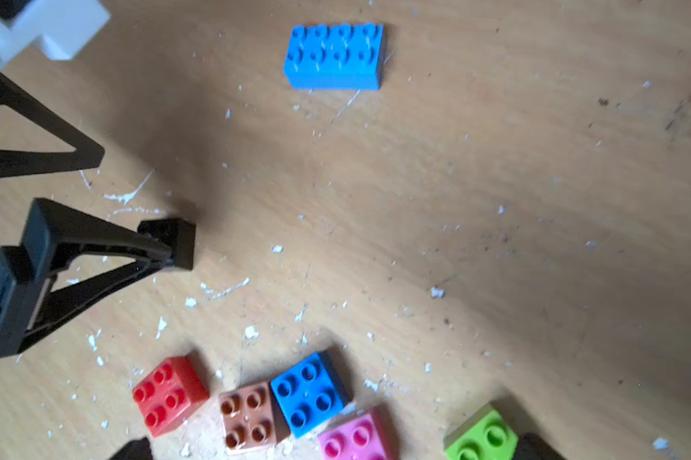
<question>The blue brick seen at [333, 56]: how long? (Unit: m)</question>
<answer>0.06 m.</answer>
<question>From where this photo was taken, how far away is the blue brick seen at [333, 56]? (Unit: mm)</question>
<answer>241 mm.</answer>
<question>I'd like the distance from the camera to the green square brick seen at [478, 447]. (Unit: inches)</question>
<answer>7 in.</answer>
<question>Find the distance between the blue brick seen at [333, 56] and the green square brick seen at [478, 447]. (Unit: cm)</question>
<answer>22 cm.</answer>
